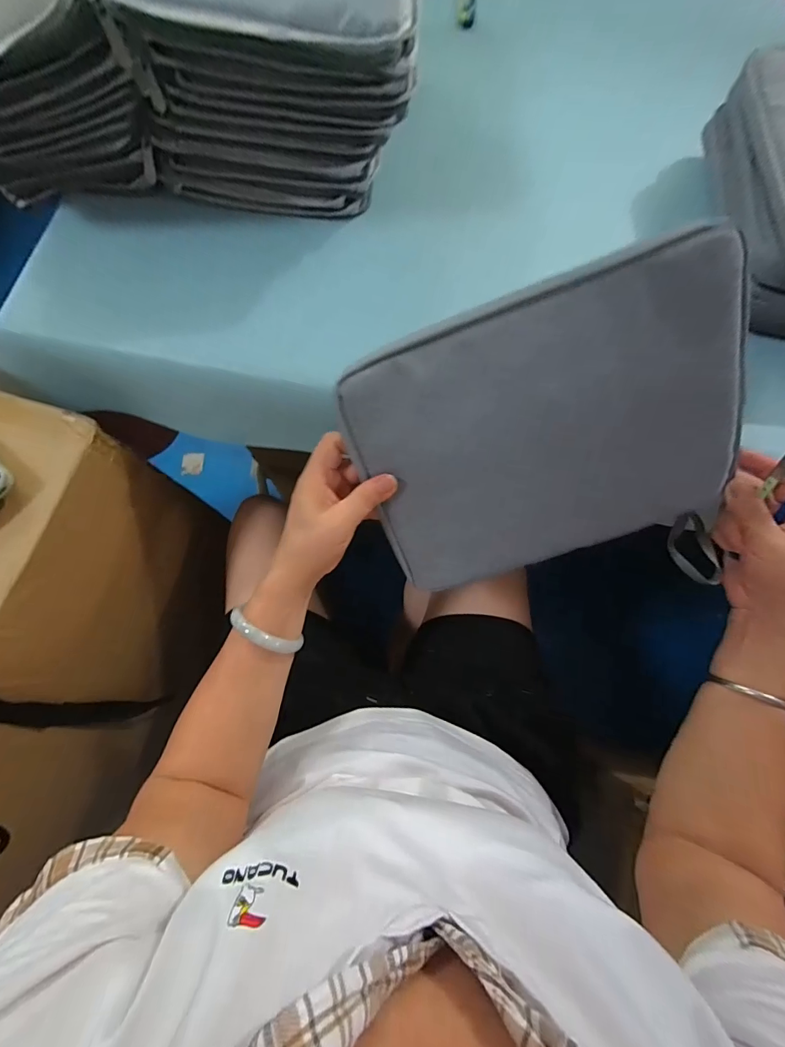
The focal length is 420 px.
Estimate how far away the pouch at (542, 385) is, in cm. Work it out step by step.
Endpoints: (337, 403), (744, 403)
Real size ≈ 31.8 cm
Size in the image = 744 - 337 = 407 px
Distance = focal length * real size / size in the image = 420 * 31.8 / 407 = 32.8 cm
